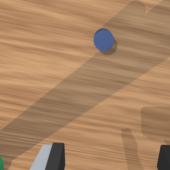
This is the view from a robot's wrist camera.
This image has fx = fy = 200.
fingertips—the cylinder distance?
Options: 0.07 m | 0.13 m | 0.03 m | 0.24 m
0.24 m
